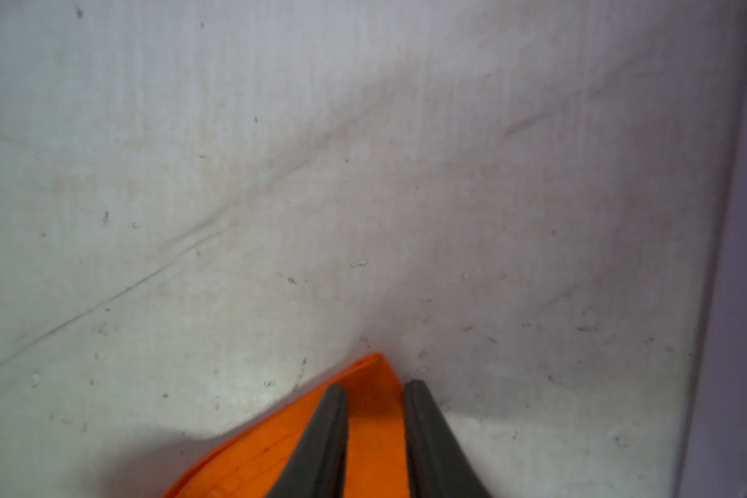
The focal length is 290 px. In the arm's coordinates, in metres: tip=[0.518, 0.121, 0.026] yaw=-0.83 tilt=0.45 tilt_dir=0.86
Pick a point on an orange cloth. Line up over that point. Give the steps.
Orange cloth: pixel (240, 470)
Going straight down, the gripper lands at: (376, 395)
Error right in the image ≈ -0.046 m
Error up in the image ≈ -0.027 m
Image right, in the arm's axes = (cos(yaw), sin(yaw)) = (cos(-0.83), sin(-0.83)) = (0.675, -0.738)
Image up, in the arm's axes = (-sin(yaw), cos(yaw)) = (0.738, 0.675)
Move = error right × image right + error up × image up = -0.046 × (0.675, -0.738) + (-0.027) × (0.738, 0.675) = (-0.051, 0.016) m
Goal = tip + move = (0.518, 0.121) + (-0.051, 0.016) = (0.467, 0.137) m
Distance to move = √((-0.051)² + 0.016²) = 0.053 m
Lined up already (within 0.02 m)? 0.053 ≥ 0.02, so no
